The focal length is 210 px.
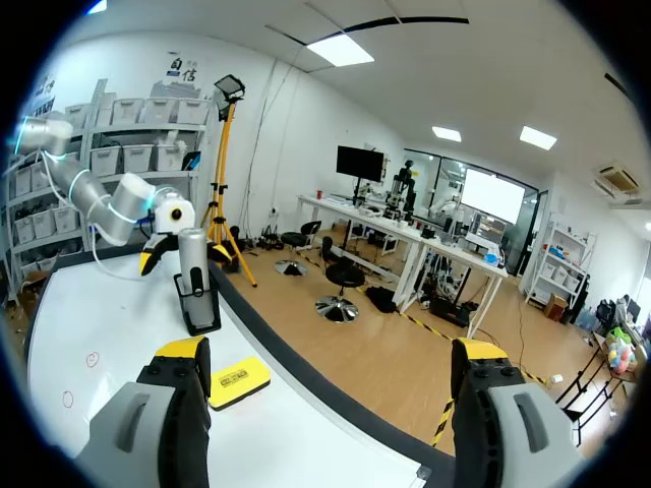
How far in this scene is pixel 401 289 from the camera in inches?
75.87

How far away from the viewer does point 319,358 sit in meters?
1.269

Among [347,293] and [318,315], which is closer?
[318,315]

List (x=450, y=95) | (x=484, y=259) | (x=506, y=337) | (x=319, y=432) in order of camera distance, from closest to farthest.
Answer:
1. (x=319, y=432)
2. (x=484, y=259)
3. (x=506, y=337)
4. (x=450, y=95)

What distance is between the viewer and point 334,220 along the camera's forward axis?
4.077m

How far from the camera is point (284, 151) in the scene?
2.764 meters

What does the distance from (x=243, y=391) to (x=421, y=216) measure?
3.289 m

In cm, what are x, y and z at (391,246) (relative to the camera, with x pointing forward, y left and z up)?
(361.8, -104.2, 3.9)

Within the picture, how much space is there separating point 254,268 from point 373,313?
1302mm

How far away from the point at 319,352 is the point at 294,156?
2.641 meters

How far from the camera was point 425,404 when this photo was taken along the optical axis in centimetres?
96.7

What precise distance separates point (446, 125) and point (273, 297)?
4.176 m

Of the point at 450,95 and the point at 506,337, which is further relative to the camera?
the point at 450,95

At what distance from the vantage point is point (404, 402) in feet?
3.249

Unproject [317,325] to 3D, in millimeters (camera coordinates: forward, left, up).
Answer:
(1576, 100, -593)

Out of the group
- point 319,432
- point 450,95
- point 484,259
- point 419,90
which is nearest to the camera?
point 319,432

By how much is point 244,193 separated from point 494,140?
14.496ft

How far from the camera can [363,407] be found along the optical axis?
0.272m

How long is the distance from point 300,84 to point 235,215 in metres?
2.121

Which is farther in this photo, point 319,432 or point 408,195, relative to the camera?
point 408,195

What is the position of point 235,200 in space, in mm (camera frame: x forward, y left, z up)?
(2482, 1207, 608)

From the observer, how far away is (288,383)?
29.0cm

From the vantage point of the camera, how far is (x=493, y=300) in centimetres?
243.5
